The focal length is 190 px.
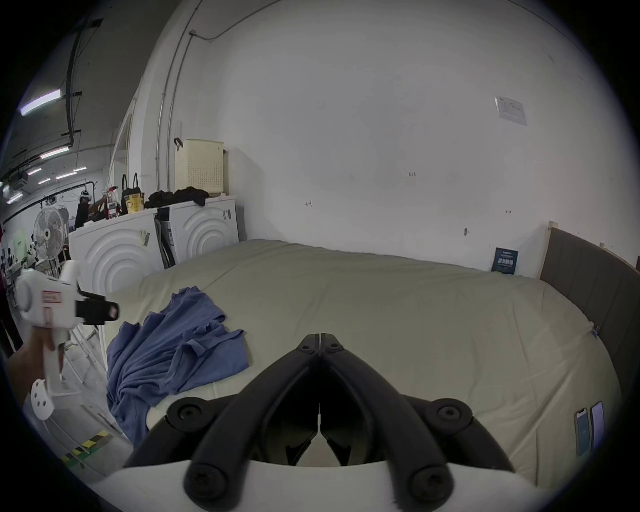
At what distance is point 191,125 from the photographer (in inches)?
57.06

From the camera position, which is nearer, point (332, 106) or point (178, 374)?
point (178, 374)

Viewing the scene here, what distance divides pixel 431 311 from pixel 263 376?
57.1 centimetres

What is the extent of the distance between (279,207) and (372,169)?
71.2cm

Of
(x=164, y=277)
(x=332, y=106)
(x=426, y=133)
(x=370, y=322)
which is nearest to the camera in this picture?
(x=370, y=322)

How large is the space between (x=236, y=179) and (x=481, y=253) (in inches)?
73.97

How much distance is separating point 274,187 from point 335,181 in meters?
0.472

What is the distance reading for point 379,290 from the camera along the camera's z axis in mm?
641

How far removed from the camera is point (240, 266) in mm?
850

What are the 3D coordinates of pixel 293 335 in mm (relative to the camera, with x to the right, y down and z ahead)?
(-65, 194, 437)

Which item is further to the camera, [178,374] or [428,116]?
[428,116]

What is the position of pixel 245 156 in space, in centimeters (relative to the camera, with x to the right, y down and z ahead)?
(-61.1, -81.9, 133.5)

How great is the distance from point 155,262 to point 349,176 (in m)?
1.249

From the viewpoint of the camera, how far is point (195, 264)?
0.857m

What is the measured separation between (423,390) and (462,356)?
5.67 inches

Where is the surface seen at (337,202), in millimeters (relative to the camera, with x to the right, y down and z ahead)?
(105, -333, 1140)

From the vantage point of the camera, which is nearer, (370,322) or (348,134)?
(370,322)

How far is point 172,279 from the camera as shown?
2.290 feet

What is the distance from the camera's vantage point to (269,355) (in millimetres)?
374

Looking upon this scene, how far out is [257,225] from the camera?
147.9cm

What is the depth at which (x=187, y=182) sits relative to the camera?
1.109 meters

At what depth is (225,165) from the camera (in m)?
1.456

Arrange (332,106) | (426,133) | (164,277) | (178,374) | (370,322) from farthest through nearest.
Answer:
(332,106) > (426,133) > (164,277) > (370,322) > (178,374)
